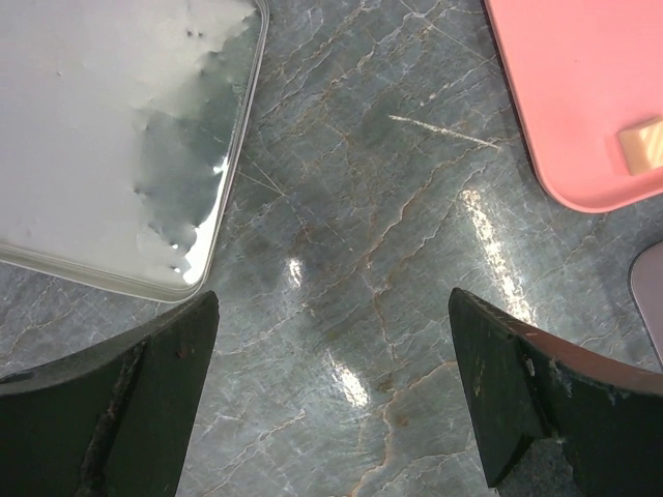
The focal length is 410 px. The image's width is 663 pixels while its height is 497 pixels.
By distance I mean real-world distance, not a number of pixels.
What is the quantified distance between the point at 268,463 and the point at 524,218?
0.219m

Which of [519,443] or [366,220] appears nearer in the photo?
[519,443]

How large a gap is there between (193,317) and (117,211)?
0.146 m

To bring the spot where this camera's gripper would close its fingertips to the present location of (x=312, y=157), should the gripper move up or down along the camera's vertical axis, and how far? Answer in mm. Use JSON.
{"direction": "up", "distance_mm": 72}

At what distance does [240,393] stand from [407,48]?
22.7cm

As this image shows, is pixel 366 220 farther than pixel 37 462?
Yes

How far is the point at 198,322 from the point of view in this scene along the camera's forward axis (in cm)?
12.8

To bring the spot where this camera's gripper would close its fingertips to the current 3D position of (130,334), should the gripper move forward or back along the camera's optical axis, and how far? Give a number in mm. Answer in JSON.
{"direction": "back", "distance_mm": 47}

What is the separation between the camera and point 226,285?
24.3 centimetres

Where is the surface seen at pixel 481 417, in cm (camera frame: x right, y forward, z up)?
(4.2, 11.8, -4.9)

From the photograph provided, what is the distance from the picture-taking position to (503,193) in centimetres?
23.7

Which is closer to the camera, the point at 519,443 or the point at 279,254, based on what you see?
the point at 519,443

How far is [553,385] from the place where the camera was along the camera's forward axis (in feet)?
0.258

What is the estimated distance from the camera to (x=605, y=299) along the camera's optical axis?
24.5 centimetres

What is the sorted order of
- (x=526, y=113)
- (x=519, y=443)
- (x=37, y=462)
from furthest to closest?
(x=526, y=113) > (x=519, y=443) > (x=37, y=462)

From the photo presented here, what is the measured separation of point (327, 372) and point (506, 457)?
0.518 ft

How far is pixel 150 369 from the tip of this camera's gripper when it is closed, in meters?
0.069

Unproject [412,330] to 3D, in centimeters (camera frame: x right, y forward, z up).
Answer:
(4.6, 24.7, -4.9)

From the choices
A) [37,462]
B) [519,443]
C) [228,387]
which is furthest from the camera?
[228,387]

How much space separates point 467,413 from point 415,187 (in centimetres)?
14.4

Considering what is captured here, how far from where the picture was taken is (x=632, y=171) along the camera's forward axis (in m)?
0.230

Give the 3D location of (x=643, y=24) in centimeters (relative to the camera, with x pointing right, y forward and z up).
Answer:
(17.0, 22.4, 12.6)

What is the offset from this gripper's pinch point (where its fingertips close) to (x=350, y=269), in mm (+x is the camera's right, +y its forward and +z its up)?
(10, 93, 7)

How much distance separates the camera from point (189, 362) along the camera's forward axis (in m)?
0.120

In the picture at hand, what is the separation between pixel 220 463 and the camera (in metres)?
0.256

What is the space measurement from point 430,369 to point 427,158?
0.417 feet

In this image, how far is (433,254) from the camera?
9.49 inches
